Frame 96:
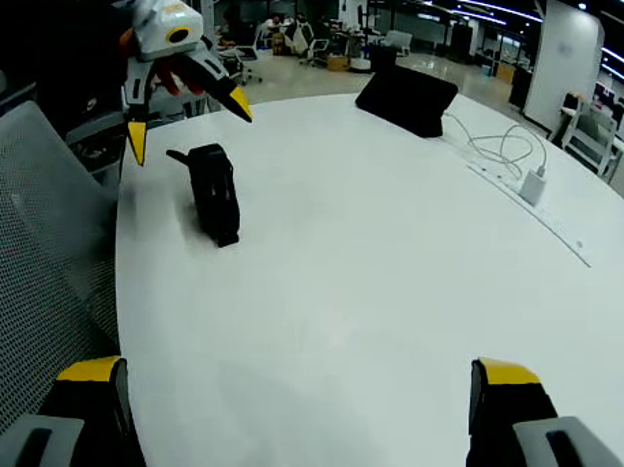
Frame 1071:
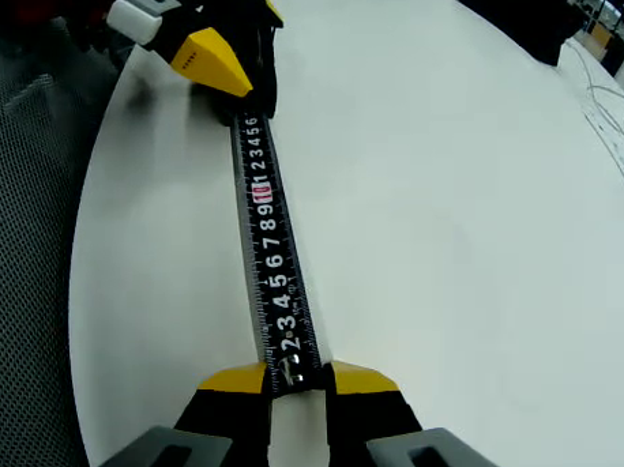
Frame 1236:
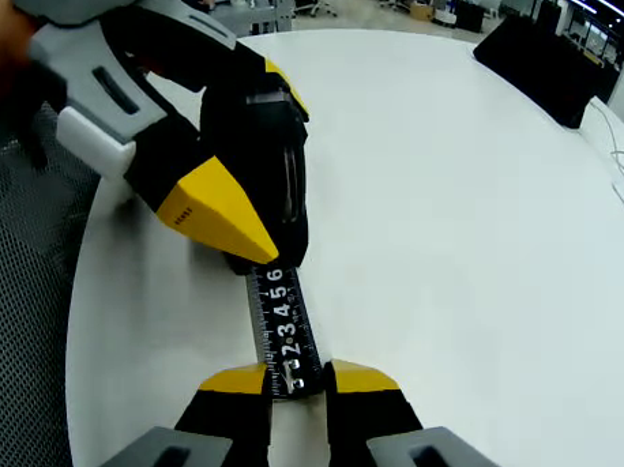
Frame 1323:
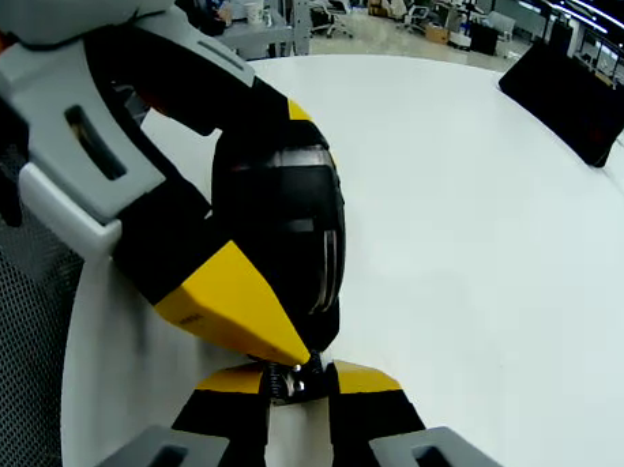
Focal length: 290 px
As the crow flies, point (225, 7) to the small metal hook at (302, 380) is 1078 mm.
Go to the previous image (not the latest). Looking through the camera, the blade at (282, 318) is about 131 mm away.
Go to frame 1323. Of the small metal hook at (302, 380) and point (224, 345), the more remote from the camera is the small metal hook at (302, 380).
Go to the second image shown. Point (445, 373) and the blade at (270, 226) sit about 120 mm from each other.
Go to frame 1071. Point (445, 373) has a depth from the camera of 127 mm.
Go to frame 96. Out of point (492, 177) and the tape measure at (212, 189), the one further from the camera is point (492, 177).
